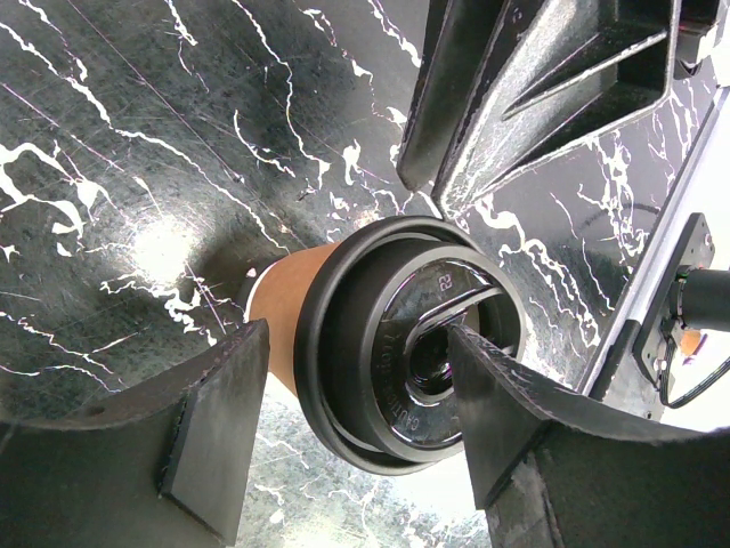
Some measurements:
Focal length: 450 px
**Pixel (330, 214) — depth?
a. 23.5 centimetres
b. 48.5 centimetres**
a. 23.5 centimetres

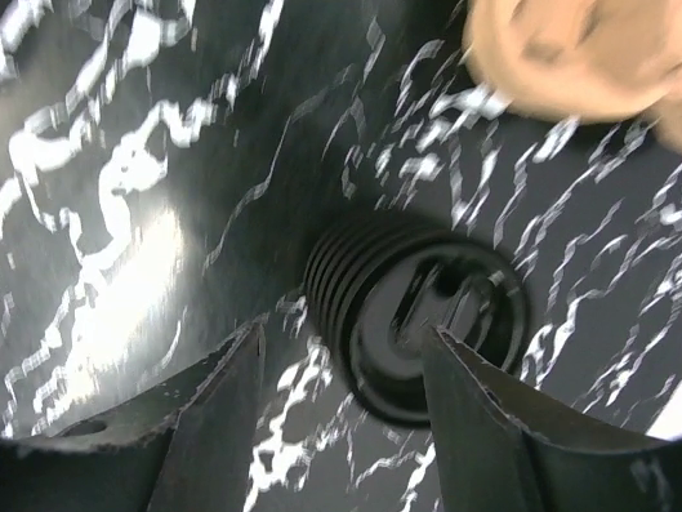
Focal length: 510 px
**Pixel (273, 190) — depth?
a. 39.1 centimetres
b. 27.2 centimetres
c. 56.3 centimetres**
b. 27.2 centimetres

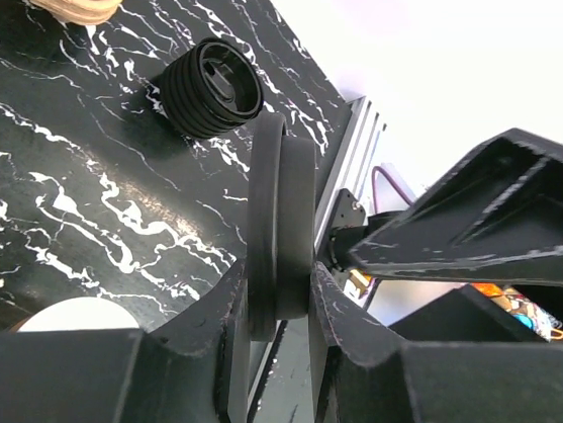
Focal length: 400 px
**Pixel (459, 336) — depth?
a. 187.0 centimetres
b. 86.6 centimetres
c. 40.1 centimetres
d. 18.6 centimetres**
d. 18.6 centimetres

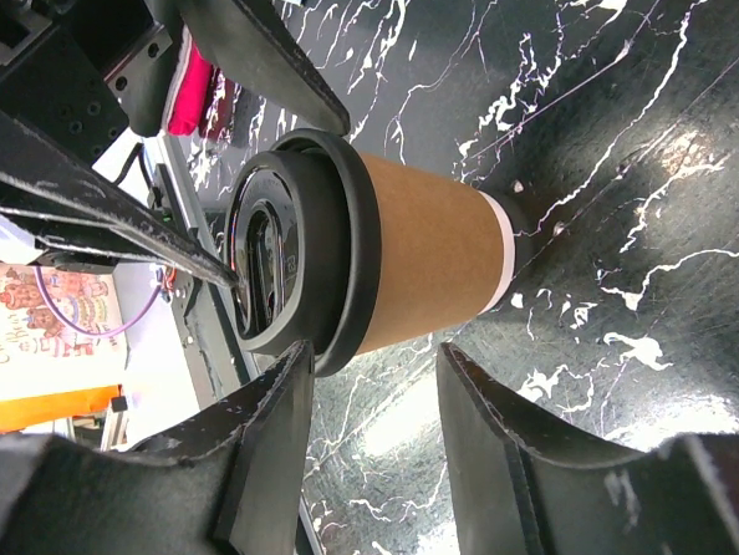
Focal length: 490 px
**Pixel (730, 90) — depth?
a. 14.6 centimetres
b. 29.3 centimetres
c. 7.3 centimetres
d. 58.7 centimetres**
a. 14.6 centimetres

